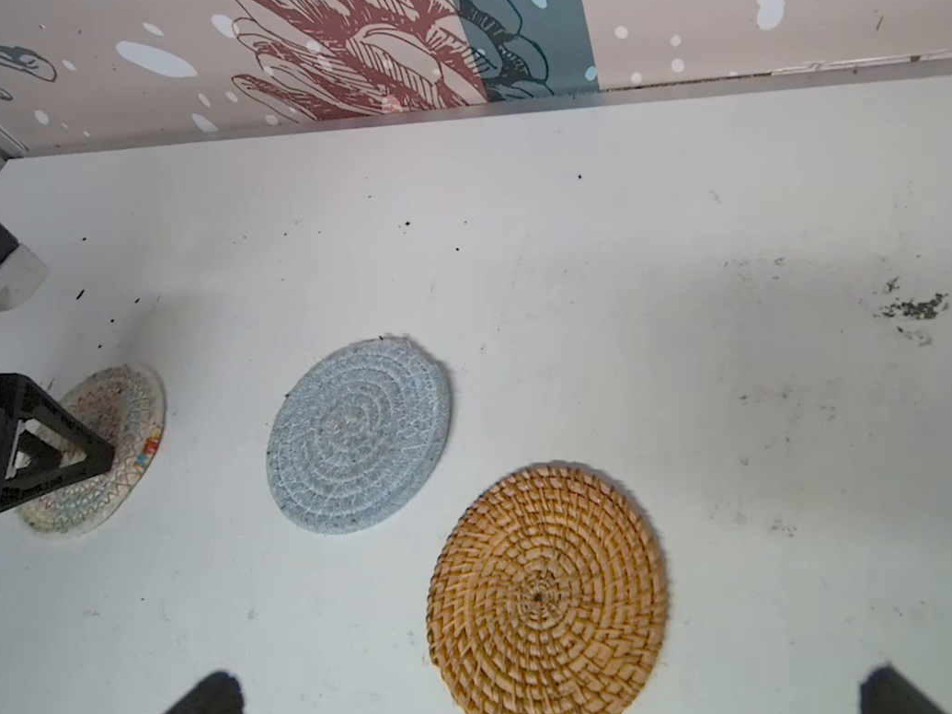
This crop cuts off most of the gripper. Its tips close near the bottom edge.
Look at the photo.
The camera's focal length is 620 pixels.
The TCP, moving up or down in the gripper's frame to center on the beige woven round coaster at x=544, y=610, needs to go 5 inches down.
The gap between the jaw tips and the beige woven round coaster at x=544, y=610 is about 7 inches.
